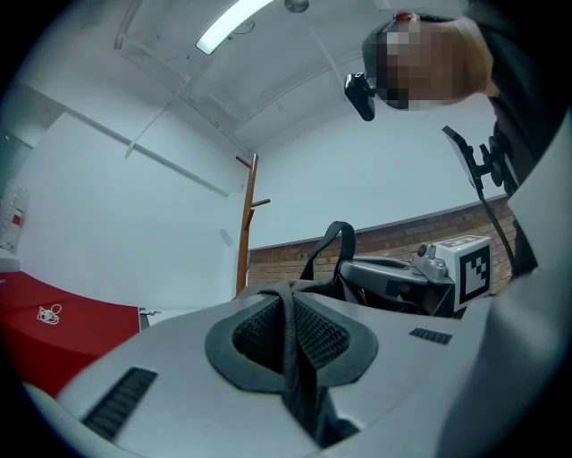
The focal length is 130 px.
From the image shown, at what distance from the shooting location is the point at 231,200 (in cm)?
170.4

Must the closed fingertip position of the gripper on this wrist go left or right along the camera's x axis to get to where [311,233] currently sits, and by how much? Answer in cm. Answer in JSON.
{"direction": "right", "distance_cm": 17.2}

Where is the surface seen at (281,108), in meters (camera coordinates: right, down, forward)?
(-0.092, -1.586, 1.464)

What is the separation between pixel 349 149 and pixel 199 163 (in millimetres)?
1639

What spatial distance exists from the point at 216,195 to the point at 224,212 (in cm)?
23.2

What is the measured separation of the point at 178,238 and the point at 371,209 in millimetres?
1663

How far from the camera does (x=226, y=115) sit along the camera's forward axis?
5.076 feet

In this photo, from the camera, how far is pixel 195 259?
3.876ft

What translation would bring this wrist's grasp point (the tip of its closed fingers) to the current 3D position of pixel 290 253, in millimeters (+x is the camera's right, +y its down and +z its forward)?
(3, 197, 1172)

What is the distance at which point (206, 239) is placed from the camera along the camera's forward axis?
133.6cm

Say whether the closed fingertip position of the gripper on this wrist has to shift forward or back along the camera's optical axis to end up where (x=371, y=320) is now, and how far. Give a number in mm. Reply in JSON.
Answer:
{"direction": "back", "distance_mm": 52}

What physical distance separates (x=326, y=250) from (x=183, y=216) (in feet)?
4.625

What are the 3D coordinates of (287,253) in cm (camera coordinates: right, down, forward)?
(-1.5, 25.4, 130.0)

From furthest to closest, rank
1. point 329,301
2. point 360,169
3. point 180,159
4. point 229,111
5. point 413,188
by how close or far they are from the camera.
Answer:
point 229,111 → point 180,159 → point 360,169 → point 413,188 → point 329,301

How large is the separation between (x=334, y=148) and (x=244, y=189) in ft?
4.353

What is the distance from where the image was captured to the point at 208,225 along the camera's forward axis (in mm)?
1386

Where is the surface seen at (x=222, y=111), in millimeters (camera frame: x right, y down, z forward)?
(-943, -1667, 1474)

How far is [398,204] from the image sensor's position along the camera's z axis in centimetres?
75.2

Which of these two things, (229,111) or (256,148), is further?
(256,148)

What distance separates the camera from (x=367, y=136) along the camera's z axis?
1.000 meters

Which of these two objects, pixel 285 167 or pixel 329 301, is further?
pixel 285 167

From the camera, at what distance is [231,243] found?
153.1cm

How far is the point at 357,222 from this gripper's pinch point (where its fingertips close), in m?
0.912

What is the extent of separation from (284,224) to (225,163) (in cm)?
127.6

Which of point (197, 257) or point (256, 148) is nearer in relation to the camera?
point (197, 257)

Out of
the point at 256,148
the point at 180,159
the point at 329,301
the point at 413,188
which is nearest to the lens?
the point at 329,301

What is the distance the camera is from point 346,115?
1.202 metres
